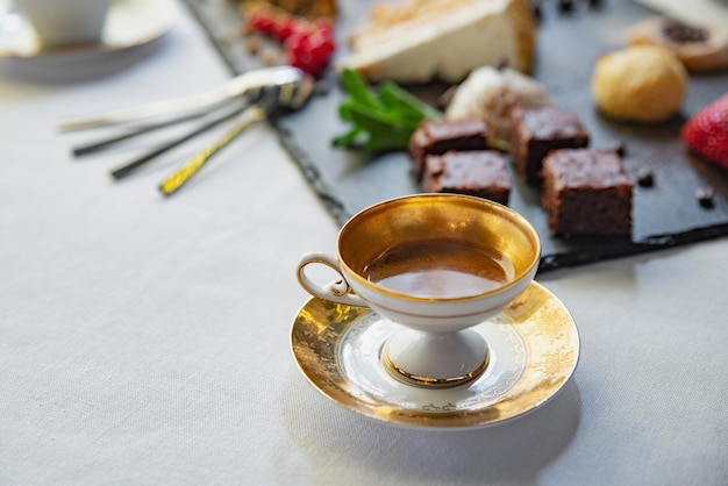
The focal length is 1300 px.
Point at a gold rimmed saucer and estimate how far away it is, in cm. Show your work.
Position in the image: (470, 405)
Edges: (298, 365), (577, 361)
Apparent size = √((577 − 298)² + (365 − 361)²) = 279 px
True size ≈ 10.3 cm
Distance from the camera = focal length × true size / apparent size = 1300 × 10.3 / 279 = 48.0 cm
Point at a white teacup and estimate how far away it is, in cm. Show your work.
Position in the image: (430, 278)
Edges: (307, 290), (537, 266)
Apparent size = √((537 − 307)² + (290 − 266)²) = 231 px
True size ≈ 8.5 cm
Distance from the camera = focal length × true size / apparent size = 1300 × 8.5 / 231 = 47.8 cm
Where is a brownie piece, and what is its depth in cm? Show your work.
Position in the image: (469, 174)
Edges: (425, 170), (509, 179)
Apparent size = √((509 − 425)² + (179 − 170)²) = 84 px
True size ≈ 4.0 cm
Distance from the camera = focal length × true size / apparent size = 1300 × 4.0 / 84 = 61.9 cm
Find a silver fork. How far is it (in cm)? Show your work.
Position in the image: (187, 101)
Edges: (59, 129), (301, 73)
Apparent size = √((301 − 59)² + (129 − 73)²) = 248 px
True size ≈ 14.4 cm
Distance from the camera = focal length × true size / apparent size = 1300 × 14.4 / 248 = 75.5 cm
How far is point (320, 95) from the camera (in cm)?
77.7
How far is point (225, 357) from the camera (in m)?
0.518
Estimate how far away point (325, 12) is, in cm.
90.2
